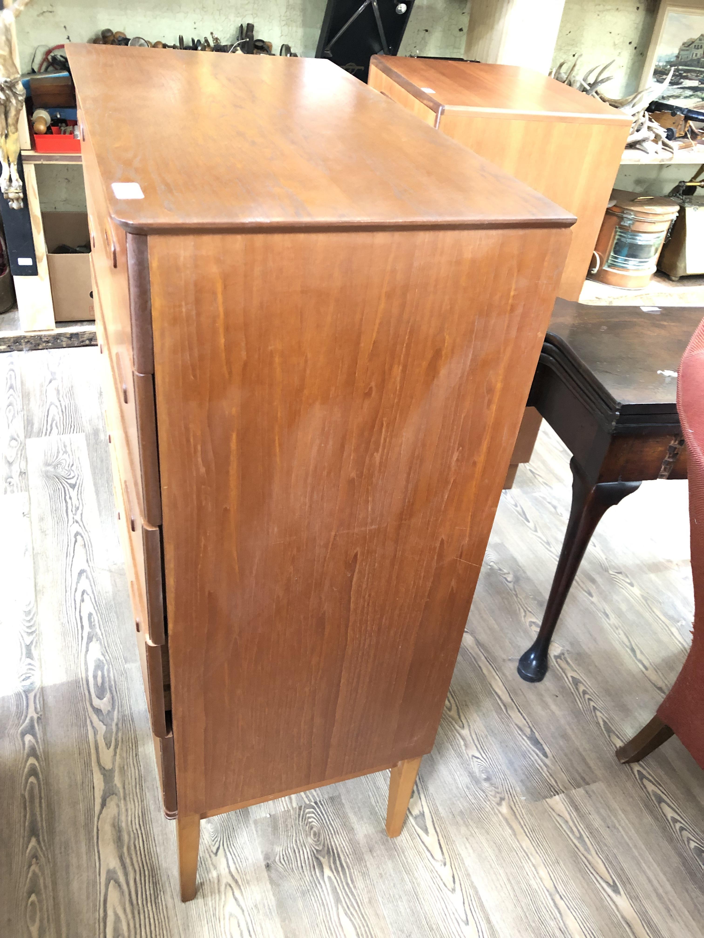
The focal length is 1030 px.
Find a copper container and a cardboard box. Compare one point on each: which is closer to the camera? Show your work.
Copper container: at (632, 238), depth ≈ 337.3 cm
Cardboard box: at (69, 266), depth ≈ 299.6 cm
Comparison: 299.6 < 337.3
Closer to the camera: cardboard box
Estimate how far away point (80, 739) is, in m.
1.89
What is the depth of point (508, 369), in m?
1.28
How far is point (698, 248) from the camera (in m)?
3.54
